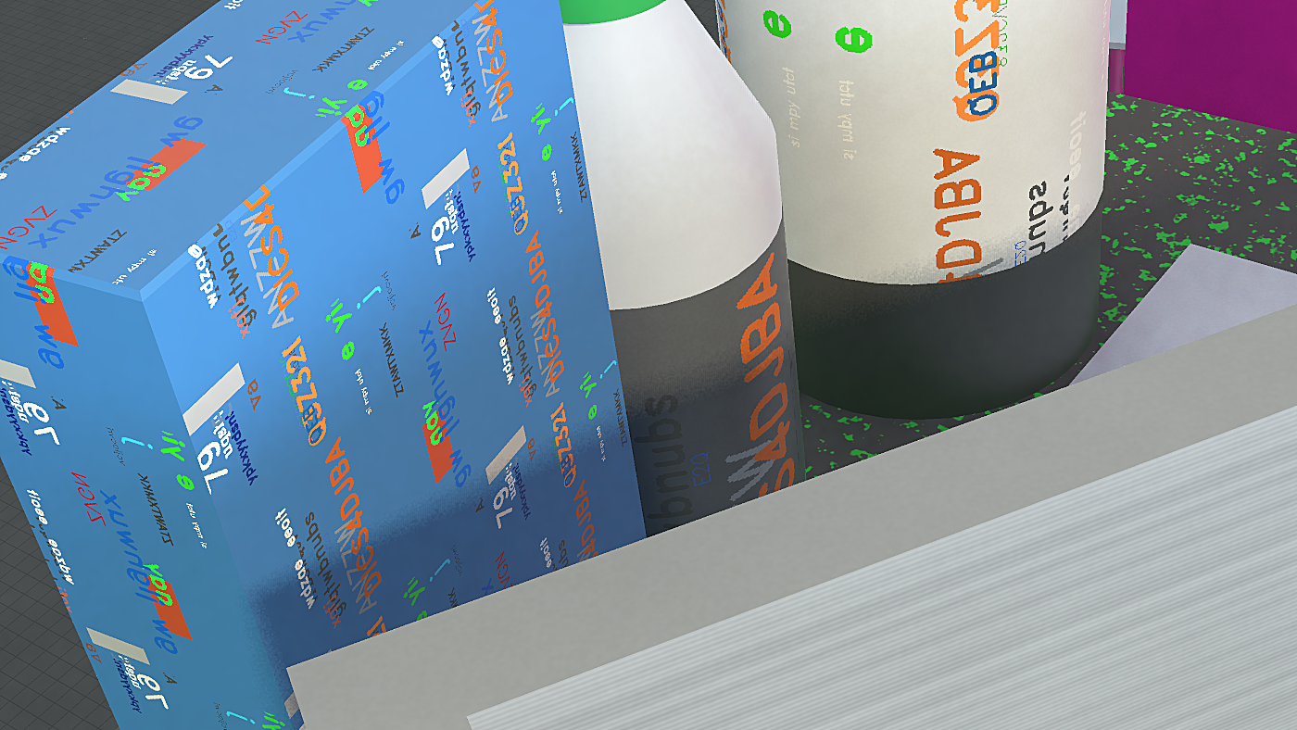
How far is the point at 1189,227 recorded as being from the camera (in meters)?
0.496

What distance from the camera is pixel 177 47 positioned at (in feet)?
0.837

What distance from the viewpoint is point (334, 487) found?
0.821 ft

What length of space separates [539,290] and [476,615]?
0.381ft

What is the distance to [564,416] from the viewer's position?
301 mm

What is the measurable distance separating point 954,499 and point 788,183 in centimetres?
24.9

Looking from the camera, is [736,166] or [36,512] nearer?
[36,512]

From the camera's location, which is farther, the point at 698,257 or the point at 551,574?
the point at 698,257

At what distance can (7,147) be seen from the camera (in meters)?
2.506

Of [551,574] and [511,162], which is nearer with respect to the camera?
[551,574]

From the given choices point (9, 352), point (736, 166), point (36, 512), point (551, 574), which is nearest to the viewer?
point (551, 574)

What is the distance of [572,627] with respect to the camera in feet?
0.564

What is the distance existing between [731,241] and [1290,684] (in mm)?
151

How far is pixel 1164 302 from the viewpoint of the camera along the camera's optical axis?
47.2cm

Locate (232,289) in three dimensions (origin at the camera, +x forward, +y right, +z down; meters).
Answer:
(0.223, -0.049, -0.009)

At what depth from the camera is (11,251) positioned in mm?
220

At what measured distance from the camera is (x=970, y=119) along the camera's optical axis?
0.397 m

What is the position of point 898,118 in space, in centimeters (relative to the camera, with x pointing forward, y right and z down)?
(39.7, 5.3, -5.2)

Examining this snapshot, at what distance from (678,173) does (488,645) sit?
0.169 m

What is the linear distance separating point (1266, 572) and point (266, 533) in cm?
12.1

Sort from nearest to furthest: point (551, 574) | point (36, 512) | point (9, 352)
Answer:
1. point (551, 574)
2. point (9, 352)
3. point (36, 512)

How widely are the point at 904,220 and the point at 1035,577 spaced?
0.236m

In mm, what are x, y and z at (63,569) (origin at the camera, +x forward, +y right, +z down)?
(259, -80, 28)
